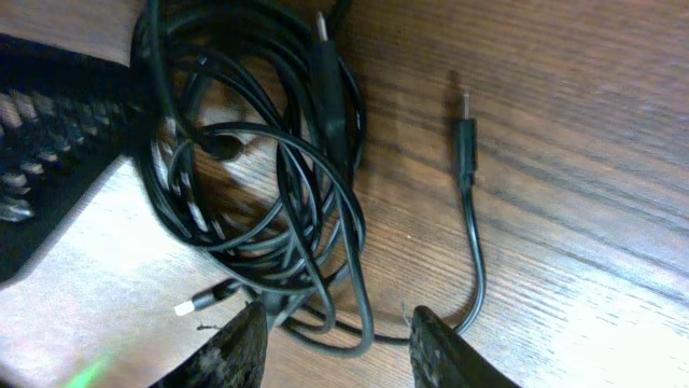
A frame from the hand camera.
What's the depth to the spot at pixel <478, 225>?

about 4.8 inches

Work out whether the spot at pixel <139, 363> or the spot at pixel <120, 80> is the more distant one.

the spot at pixel <139, 363>

does the spot at pixel <326, 349> sit further than 9 inches away from the lens
Yes or no?

no

Depth to the spot at pixel <481, 182>, please.

about 4.5 inches

